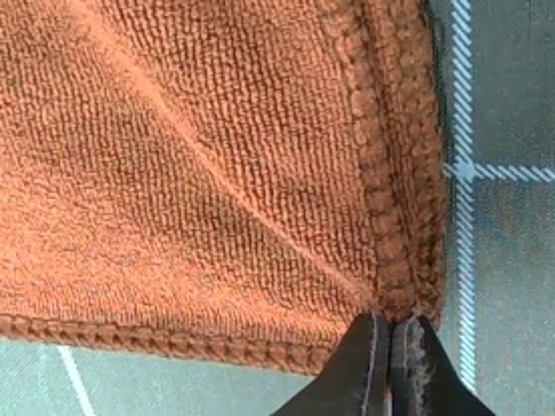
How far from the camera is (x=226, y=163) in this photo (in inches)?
5.97

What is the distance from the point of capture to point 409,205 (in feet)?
0.471

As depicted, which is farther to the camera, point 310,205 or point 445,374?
point 310,205

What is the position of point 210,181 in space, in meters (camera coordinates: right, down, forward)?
(-0.013, -0.005, 0.158)

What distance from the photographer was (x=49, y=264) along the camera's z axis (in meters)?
0.188

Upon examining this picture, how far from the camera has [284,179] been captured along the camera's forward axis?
0.150 metres

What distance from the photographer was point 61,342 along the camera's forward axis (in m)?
0.199

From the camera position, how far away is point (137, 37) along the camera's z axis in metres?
0.144

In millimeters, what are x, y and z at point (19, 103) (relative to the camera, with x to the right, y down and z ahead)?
(-49, -20, 164)

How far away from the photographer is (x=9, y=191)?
0.177 m

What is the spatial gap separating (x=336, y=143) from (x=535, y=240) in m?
0.042

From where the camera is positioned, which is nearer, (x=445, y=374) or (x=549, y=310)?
(x=445, y=374)

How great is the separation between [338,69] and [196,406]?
10.8 centimetres

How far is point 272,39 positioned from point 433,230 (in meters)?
0.045

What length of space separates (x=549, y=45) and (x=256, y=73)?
5.1cm

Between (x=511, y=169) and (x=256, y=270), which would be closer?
(x=511, y=169)

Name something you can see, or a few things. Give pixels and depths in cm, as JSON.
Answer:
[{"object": "brown towel", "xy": [61, 41], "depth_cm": 15.5}]

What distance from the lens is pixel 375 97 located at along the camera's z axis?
13.4cm
